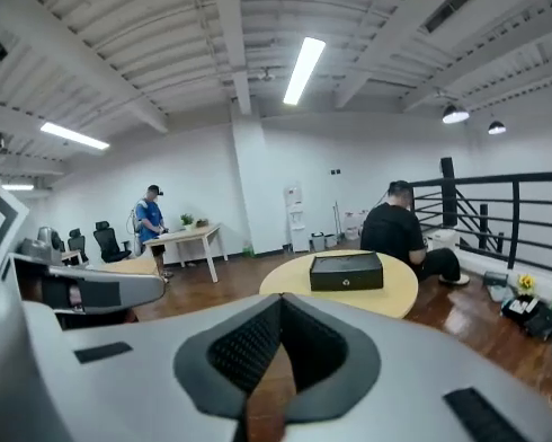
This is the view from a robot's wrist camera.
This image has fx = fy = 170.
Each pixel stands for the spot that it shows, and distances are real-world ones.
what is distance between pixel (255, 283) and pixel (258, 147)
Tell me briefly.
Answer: Best guess: 2.40 m.
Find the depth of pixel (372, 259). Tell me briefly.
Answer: About 0.58 m.
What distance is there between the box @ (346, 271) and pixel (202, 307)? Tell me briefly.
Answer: It's about 1.95 m.
